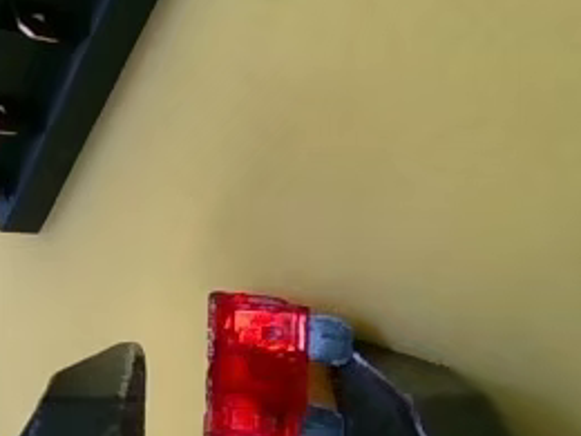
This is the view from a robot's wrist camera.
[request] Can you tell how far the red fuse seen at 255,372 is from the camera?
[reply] 0.097 m
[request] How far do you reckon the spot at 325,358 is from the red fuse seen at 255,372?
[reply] 0.008 m
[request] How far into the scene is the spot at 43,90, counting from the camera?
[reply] 0.140 m
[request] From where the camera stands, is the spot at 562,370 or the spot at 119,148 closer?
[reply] The spot at 562,370
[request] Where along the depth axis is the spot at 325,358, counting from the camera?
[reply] 0.095 m
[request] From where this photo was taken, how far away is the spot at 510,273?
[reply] 0.082 m
